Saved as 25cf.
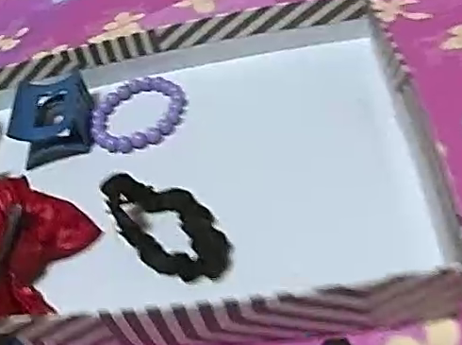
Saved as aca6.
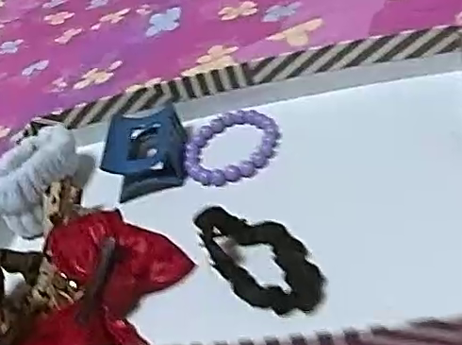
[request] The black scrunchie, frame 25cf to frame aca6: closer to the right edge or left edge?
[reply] right edge
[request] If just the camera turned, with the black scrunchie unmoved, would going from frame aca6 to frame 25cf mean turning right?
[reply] yes
